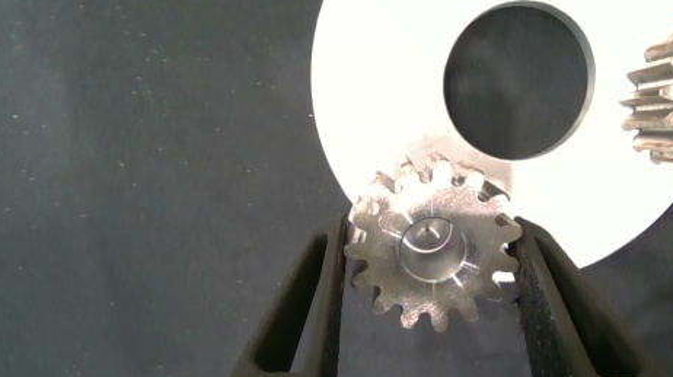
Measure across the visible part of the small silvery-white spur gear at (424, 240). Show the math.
Physical size: about 3.6 cm
Edge pixels: (353, 206), (492, 273)
Size in pixels = sqrt((492 - 353)^2 + (273 - 206)^2) = 154 px
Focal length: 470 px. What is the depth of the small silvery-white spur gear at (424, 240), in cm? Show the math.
Distance from the camera = focal length * physical size / size in pixels = 470 * 3.6 / 154 = 11.0 cm
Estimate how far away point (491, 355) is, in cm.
19.0
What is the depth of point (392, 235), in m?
0.11
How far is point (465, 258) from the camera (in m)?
0.11
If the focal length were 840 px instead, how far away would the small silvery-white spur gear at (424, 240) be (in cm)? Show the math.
Distance from the camera = focal length * physical size / size in pixels = 840 * 3.6 / 154 = 19.6 cm
